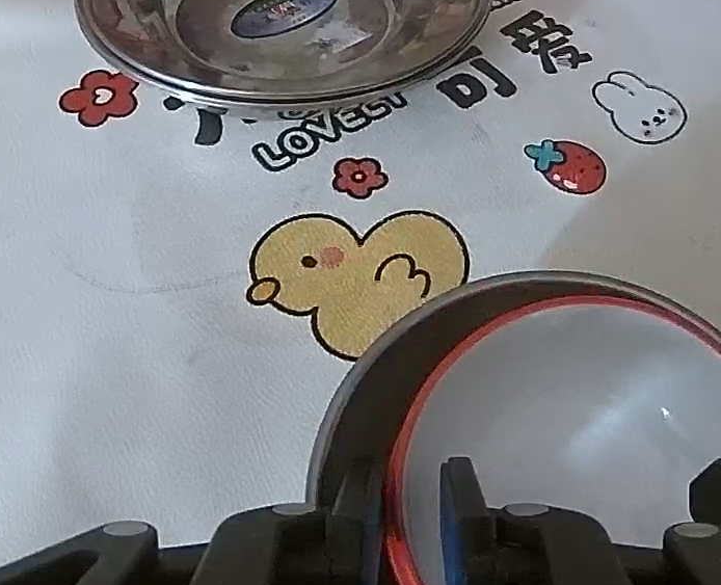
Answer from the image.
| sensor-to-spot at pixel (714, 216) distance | 275 millimeters. |
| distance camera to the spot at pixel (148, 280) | 241 millimeters. |
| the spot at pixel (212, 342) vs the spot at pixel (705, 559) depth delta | 148 millimeters. |
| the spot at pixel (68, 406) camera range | 215 millimeters. |
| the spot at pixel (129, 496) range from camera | 203 millimeters. |
